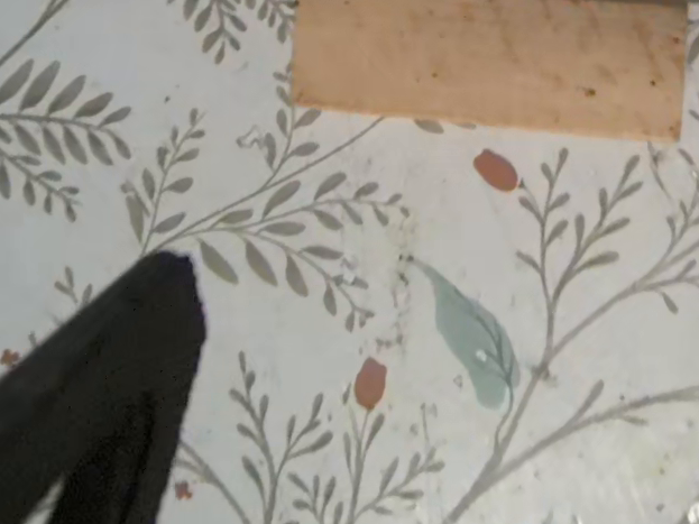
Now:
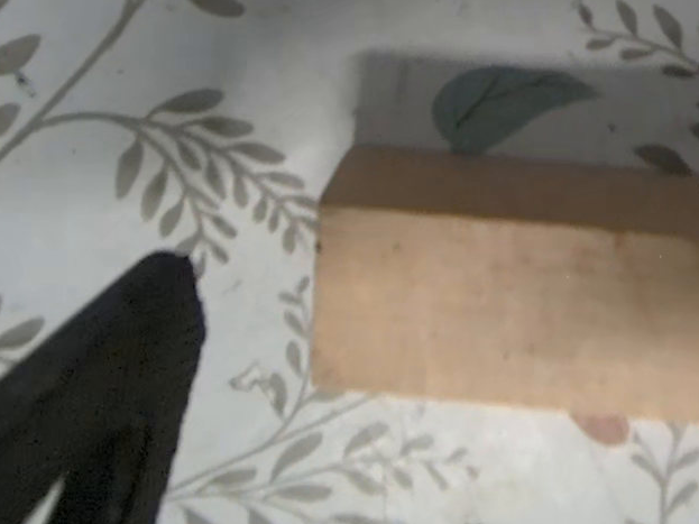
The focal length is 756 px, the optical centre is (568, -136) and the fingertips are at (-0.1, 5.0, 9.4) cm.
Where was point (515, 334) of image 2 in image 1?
[424, 65]
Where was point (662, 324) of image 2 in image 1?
[520, 56]
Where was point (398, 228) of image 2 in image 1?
out of view
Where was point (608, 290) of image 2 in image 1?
[484, 32]
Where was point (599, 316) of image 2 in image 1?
[479, 51]
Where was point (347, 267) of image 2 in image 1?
[314, 17]
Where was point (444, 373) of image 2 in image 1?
[377, 94]
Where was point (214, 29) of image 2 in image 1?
out of view
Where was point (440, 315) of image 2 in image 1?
[374, 51]
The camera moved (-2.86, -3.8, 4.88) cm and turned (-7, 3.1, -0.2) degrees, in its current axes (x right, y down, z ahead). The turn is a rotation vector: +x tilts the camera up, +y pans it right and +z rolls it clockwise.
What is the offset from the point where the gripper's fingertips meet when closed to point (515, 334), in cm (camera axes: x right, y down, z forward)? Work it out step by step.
In image 1: (424, 65)
Lens distortion: small
Corrected for the turn = (424, 65) rotated by (7, -3.1, 0.2) degrees = (385, -30)
Parallax in y = -30 - 334 = -364 px
Pixels from centre = -30 - (-136) = 106 px
Depth = (focal length × move down - pixels from centre × move ahead) / parallax = (756 × (-3.8) - 106 × 4.88) / (-364) = (-2872.8 - 517.28) / (-364) = -3390.08 / (-364) = 9.3 cm
Right of the camera ≈ -0.6 cm
Down from the camera ≈ 5.4 cm
From the fingertips = (right, down, depth) - fingertips = (-0.6, 5.4, 9.3) - (-0.1, 5.0, 9.4) = (-0.5, 0.4, -0.1) cm
Is that point where the fingertips would close? yes
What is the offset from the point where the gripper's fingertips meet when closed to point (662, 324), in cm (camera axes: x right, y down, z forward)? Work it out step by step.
In image 1: (520, 56)
Lens distortion: small
Corrected for the turn = (520, 56) rotated by (7, -3.1, 0.2) degrees = (480, -39)
Parallax in y = -39 - 324 = -363 px
Pixels from centre = -39 - (-136) = 97 px
Depth = (focal length × move down - pixels from centre × move ahead) / parallax = (756 × (-3.8) - 97 × 4.88) / (-363) = (-2872.8 - 473.36) / (-363) = -3346.16 / (-363) = 9.2 cm
Right of the camera ≈ 1.2 cm
Down from the camera ≈ 5.3 cm
From the fingertips = (right, down, depth) - fingertips = (1.2, 5.3, 9.2) - (-0.1, 5.0, 9.4) = (1.3, 0.3, -0.2) cm
Is that point where the fingertips would close? yes
